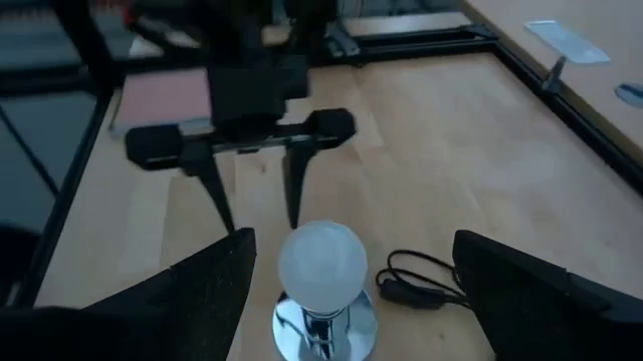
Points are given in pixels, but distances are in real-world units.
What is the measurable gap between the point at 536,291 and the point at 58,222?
479mm

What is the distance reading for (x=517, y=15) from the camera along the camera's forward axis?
0.727 m

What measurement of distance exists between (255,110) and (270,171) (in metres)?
0.215

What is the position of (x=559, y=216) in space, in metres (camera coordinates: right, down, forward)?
(0.283, 0.041, 0.388)

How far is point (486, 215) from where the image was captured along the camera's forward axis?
39.0 cm

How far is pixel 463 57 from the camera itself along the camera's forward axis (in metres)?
0.619

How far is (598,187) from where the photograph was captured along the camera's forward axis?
41.5cm

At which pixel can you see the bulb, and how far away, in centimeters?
(322, 262), 20.0 centimeters

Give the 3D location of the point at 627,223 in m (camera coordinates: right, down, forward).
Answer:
(0.358, 0.048, 0.381)

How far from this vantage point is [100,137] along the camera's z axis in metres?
0.475

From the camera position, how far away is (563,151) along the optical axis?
0.457m

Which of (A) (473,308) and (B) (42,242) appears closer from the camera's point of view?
(A) (473,308)

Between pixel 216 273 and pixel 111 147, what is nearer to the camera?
pixel 216 273

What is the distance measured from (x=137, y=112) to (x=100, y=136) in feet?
0.201

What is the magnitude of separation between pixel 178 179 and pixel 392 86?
0.371 meters

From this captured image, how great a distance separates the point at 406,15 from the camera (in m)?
0.733

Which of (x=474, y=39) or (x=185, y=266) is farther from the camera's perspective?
(x=474, y=39)

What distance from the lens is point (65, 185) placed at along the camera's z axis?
0.420 m
